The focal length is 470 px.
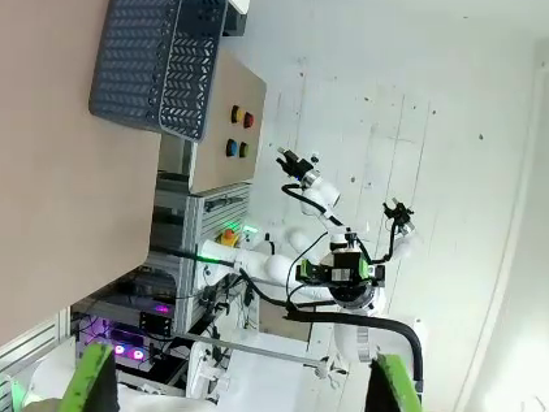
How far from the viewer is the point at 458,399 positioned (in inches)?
144.91

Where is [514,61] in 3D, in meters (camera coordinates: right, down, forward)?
(1.943, -1.172, 3.349)

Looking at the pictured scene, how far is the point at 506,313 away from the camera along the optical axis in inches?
131.76

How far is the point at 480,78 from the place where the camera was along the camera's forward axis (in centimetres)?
342.2

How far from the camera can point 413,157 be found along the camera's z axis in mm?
3580

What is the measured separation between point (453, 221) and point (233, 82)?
2197 millimetres

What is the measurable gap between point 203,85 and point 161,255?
1.259 metres

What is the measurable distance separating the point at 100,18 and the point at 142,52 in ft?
0.323

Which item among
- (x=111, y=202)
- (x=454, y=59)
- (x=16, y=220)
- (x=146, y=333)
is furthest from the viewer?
(x=454, y=59)

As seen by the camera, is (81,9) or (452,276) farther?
(452,276)

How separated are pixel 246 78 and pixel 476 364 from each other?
9.689 ft

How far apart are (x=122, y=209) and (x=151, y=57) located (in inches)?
12.87

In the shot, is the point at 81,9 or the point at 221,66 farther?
the point at 221,66

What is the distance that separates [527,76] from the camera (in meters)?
3.340

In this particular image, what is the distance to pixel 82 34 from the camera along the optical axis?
2.081 feet

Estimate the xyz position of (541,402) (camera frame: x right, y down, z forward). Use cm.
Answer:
(177.4, 121.3, 253.5)

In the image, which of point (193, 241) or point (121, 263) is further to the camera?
point (193, 241)

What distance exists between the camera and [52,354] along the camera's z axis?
90.5 cm

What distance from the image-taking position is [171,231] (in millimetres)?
2156

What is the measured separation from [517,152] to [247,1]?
2.785 metres

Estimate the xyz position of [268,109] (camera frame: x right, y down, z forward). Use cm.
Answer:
(-3.8, -77.8, 376.7)

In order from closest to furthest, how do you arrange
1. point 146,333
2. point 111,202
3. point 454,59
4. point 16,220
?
point 16,220, point 111,202, point 146,333, point 454,59

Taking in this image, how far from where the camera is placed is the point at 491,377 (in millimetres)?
3324
